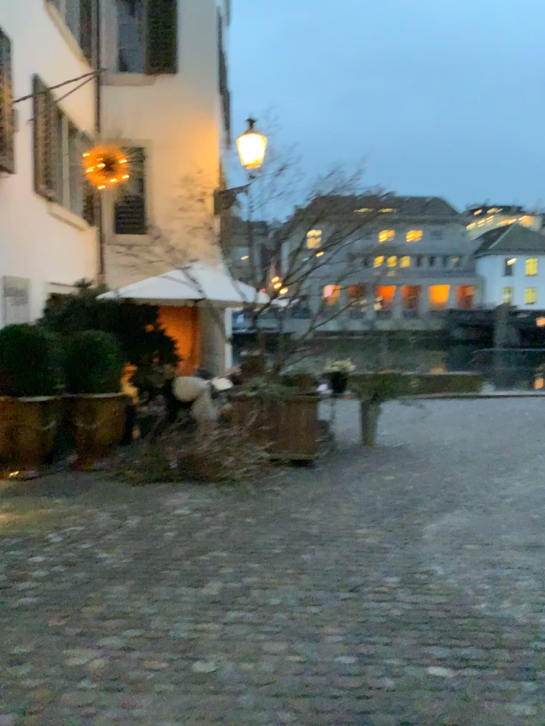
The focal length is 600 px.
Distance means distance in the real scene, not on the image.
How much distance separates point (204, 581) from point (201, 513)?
1285mm

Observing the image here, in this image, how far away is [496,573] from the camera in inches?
137

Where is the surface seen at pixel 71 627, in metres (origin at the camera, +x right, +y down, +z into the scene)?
(-0.88, 1.19, 2.65)

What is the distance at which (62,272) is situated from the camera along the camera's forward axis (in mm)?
2822

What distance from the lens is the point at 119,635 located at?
2598 millimetres

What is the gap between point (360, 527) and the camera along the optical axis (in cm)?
428

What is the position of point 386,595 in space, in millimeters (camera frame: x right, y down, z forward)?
(597, 1252, 3135)

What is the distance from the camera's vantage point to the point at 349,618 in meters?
2.86

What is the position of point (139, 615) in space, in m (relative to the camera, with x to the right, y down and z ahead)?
(-0.61, 1.21, 2.80)

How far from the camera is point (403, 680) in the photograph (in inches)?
91.6

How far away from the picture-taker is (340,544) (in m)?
3.91

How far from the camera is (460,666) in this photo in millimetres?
2457

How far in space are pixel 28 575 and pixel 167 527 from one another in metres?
1.10

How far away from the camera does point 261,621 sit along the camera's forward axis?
110 inches
